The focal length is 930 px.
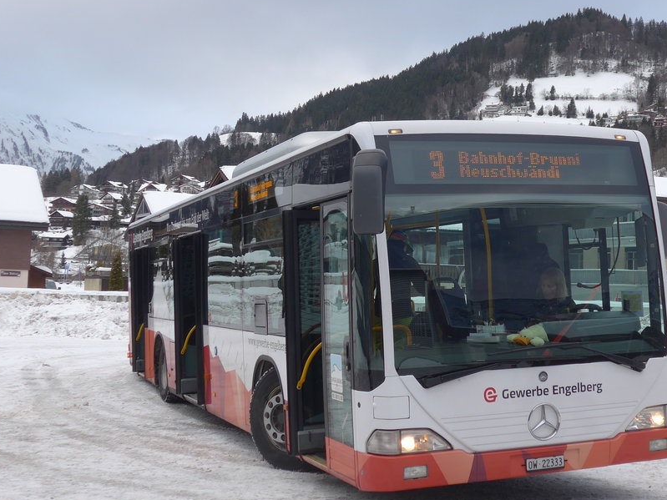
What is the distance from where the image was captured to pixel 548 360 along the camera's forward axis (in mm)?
6715

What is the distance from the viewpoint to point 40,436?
11.1 meters

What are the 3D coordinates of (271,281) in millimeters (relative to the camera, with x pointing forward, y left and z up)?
(8349, 543, -278)

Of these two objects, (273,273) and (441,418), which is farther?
(273,273)

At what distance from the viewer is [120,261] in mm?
54951

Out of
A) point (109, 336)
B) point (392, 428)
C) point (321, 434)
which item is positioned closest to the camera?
point (392, 428)

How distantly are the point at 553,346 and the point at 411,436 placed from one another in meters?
1.23

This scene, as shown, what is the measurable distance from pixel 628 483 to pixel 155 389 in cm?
919

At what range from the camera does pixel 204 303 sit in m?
11.2

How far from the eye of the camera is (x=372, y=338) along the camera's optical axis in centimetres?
651

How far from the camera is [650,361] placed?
7.03 metres

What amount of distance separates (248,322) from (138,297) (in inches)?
287

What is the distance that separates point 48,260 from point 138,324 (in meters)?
68.3

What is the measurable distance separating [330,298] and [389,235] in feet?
3.01

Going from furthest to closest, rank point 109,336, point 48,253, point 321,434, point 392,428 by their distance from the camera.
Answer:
point 48,253
point 109,336
point 321,434
point 392,428

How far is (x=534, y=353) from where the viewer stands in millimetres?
6688

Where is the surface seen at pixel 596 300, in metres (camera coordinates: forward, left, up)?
(6.93, -1.97, -0.38)

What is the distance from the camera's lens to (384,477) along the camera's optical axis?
6.49 m

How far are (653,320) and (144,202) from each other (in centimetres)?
5947

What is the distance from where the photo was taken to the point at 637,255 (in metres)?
7.16

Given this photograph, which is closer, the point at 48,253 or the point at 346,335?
the point at 346,335

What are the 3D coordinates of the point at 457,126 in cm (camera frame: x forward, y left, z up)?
(703, -94, 94)

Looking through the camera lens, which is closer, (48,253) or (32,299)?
(32,299)
